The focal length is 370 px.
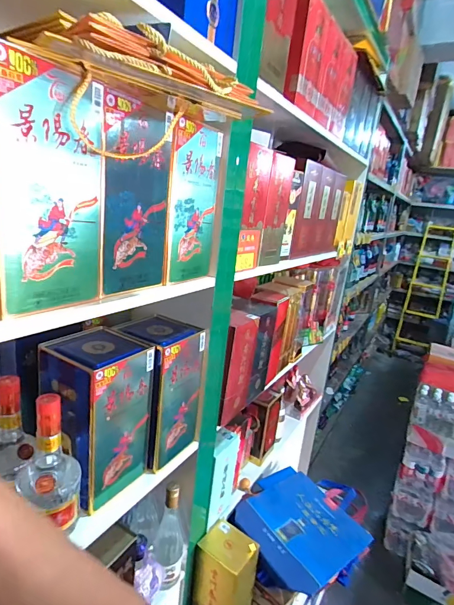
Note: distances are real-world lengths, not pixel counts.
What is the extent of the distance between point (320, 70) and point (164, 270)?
0.79 m

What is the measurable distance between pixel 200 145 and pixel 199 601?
3.831 ft

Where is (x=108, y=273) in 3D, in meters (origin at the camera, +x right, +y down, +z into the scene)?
(-0.172, -0.042, 0.539)

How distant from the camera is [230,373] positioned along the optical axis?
3.011 ft

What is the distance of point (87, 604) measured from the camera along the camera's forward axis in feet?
0.96

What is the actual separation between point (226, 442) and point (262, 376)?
8.30 inches

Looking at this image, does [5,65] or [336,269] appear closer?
[5,65]

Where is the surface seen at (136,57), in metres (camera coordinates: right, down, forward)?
(-0.095, -0.258, 0.391)

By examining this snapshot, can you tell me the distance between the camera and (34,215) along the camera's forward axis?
16.56 inches

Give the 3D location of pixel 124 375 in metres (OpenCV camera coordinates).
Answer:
(-0.172, 0.123, 0.624)

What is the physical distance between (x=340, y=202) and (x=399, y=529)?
1.79 m

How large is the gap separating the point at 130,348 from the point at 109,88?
1.320ft

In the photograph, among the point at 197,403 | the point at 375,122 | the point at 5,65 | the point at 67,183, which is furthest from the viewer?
the point at 375,122

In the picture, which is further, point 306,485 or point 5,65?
point 306,485

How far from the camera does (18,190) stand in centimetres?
39.8

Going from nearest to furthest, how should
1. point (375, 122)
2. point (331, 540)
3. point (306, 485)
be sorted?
point (331, 540) < point (306, 485) < point (375, 122)

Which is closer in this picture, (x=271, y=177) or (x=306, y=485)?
(x=271, y=177)

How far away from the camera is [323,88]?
3.504 feet

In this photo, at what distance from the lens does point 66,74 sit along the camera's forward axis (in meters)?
0.41

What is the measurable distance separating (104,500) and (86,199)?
20.73 inches

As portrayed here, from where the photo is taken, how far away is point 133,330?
2.419 feet

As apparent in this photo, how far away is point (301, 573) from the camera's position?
1.02m

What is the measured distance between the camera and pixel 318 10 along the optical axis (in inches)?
35.93
